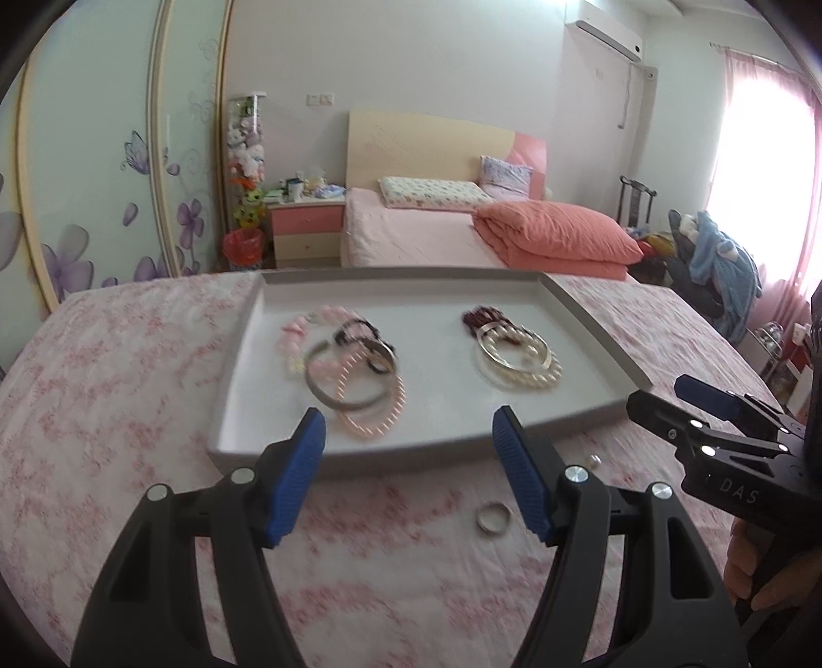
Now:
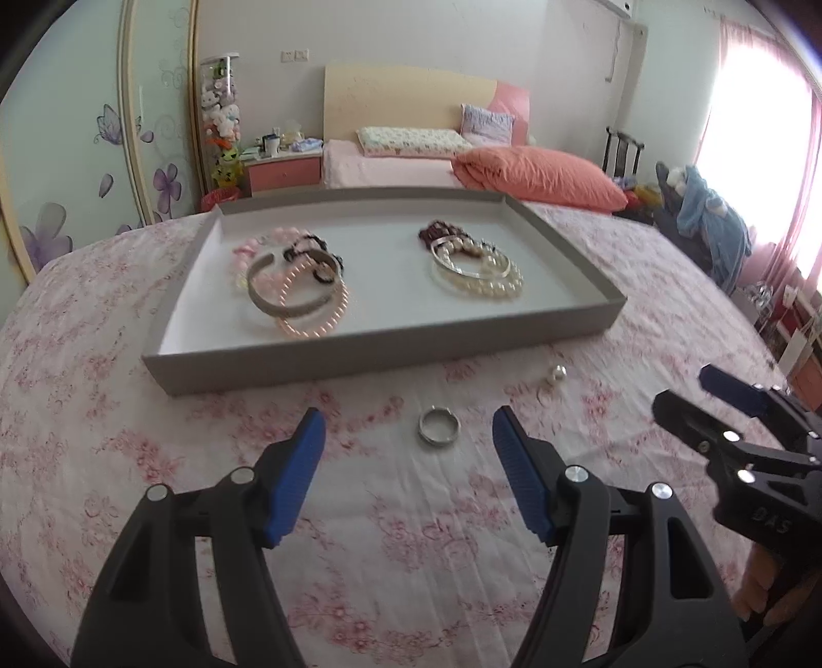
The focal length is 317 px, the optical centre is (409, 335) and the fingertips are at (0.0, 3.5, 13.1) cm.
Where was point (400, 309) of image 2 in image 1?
[453, 403]
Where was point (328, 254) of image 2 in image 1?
[381, 343]
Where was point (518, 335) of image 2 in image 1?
[561, 431]
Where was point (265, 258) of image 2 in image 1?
[320, 345]
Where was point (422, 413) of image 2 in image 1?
[480, 506]
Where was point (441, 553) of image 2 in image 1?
[497, 621]
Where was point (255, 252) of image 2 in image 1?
[305, 332]
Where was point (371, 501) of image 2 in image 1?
[438, 583]
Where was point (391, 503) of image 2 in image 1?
[455, 584]
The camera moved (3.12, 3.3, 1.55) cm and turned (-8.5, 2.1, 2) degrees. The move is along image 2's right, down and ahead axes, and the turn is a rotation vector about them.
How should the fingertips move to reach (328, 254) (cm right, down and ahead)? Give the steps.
In image 1: (381, 343)
Lens distortion: too large to triangulate
Depth ≈ 22.4 cm
Right of the camera ≈ -6.1 cm
Down from the camera ≈ -6.0 cm
Offset = (right, down, depth) − fingertips = (-6.1, -6.0, 22.4) − (0.0, 3.5, 13.1) = (-6.1, -9.5, 9.3) cm
Between the fingers? no
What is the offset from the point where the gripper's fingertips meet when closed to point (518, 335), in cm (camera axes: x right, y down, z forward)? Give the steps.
In image 1: (561, 431)
Lens distortion: too large to triangulate
Depth ≈ 18.9 cm
Right of the camera ≈ 6.7 cm
Down from the camera ≈ 0.0 cm
Offset = (right, down, depth) − fingertips = (6.7, 0.0, 18.9) − (0.0, 3.5, 13.1) = (6.7, -3.5, 5.8) cm
Between the fingers? no
